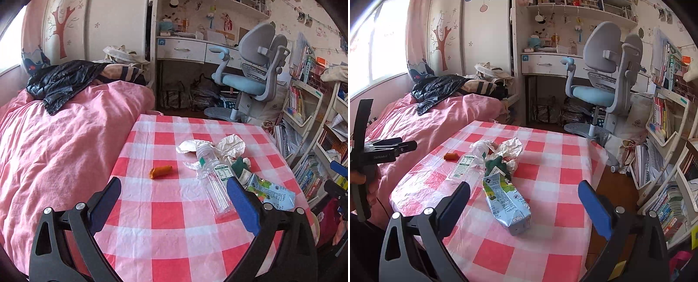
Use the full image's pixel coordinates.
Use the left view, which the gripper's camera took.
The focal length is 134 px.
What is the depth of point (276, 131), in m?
0.811
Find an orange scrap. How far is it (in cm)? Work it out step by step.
Pixel: (160, 171)
Edge pixels: (148, 175), (172, 168)
Size in the image = √((172 - 148)² + (175 - 168)²) = 25 px
True size ≈ 5.2 cm
Distance from the camera = focal length × true size / size in the image = 134 × 5.2 / 25 = 27.9 cm
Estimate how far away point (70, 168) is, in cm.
21.3
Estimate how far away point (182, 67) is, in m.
1.488
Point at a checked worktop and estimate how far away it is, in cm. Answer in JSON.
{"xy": [165, 217], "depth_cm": 21.0}
